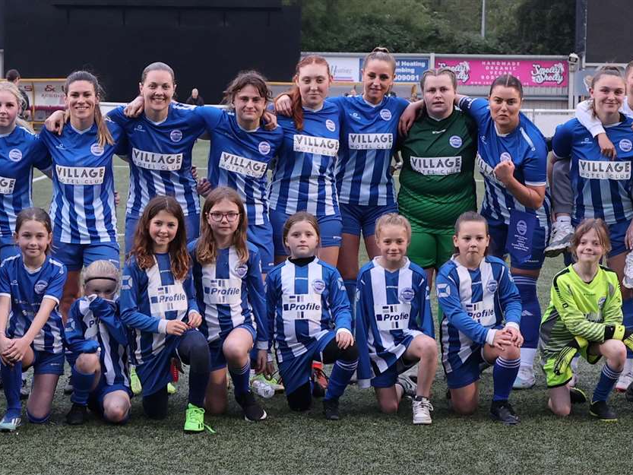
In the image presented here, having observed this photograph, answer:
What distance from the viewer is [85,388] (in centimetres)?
494

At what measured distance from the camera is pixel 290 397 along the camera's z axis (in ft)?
17.2

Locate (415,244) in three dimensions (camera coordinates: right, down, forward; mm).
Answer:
(442, 31, 5848)

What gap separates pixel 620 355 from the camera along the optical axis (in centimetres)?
522

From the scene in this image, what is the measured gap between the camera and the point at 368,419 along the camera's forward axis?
513cm

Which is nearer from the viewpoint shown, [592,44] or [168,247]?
[168,247]

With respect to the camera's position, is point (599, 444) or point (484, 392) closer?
point (599, 444)

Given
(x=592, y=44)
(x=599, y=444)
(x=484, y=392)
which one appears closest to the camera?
(x=599, y=444)

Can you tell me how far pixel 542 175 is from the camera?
18.8 feet

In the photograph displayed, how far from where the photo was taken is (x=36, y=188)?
15613mm

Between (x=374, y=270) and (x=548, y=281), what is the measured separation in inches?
165

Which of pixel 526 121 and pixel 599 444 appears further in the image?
pixel 526 121

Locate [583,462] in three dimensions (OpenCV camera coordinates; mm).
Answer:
(921, 779, 4540)

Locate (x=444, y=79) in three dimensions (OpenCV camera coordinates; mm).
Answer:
(564, -704, 5781)

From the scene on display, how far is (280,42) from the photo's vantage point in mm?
27506

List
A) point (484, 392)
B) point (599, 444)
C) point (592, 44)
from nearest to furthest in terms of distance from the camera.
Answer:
point (599, 444) → point (484, 392) → point (592, 44)

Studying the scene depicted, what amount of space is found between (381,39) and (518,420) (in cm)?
3785

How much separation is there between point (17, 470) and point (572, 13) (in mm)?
40676

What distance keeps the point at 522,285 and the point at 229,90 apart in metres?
1.60

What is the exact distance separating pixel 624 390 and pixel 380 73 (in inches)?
69.2

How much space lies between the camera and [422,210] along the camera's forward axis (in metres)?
5.83

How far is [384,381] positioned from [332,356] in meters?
0.27

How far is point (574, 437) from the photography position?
491cm
